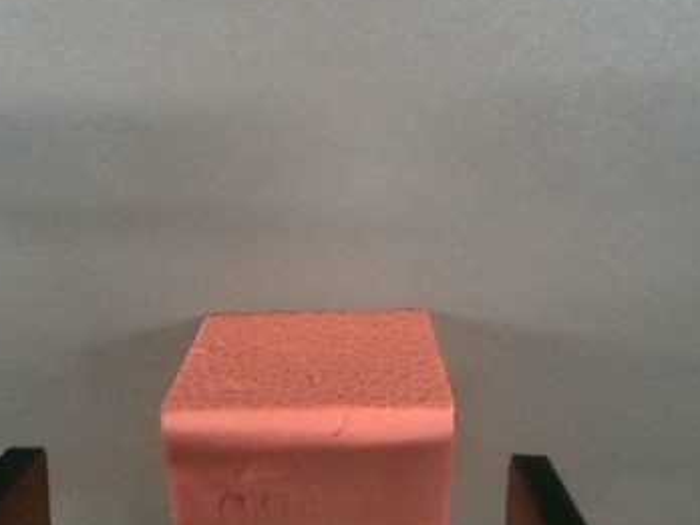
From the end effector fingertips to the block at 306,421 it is 2 cm.
